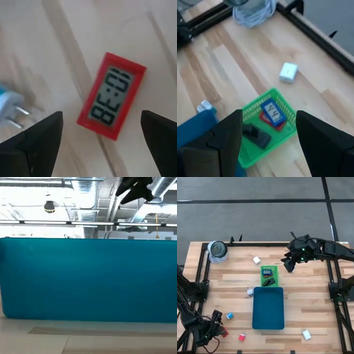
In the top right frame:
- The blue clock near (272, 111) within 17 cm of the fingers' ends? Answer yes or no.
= no
